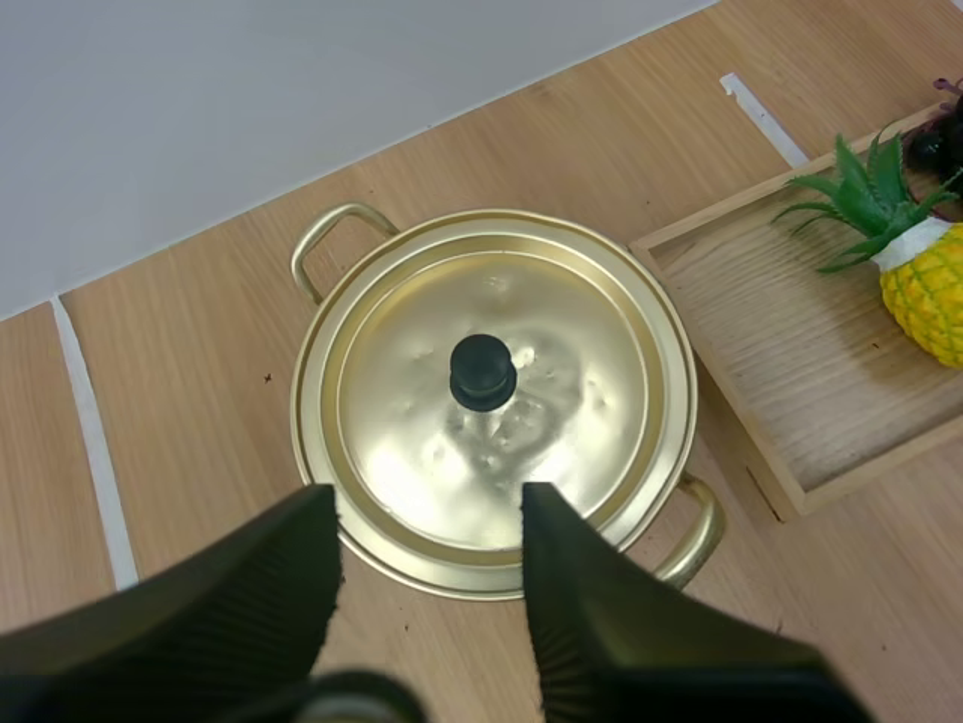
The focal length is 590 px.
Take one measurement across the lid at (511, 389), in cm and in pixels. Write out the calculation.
Actual size ≈ 16.7 cm
Edge pixels: (308, 482), (675, 316)
Apparent size = √((675 − 308)² + (482 − 316)²) = 403 px
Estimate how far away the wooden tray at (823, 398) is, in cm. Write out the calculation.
Actual size ≈ 15.9 cm
Edge pixels: (734, 197), (870, 480)
Apparent size = √((870 − 734)² + (480 − 197)²) = 314 px
Distance = focal length × actual size / apparent size = 590 × 15.9 / 314 = 29.9 cm
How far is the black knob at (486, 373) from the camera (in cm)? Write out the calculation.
Actual size ≈ 2.5 cm
Edge pixels: (450, 373), (515, 373)
Apparent size = 515 − 450 = 65 px
Distance = focal length × actual size / apparent size = 590 × 2.5 / 65 = 22.7 cm
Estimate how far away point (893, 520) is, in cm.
27.9
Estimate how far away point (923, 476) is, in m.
0.285
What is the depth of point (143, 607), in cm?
7.0
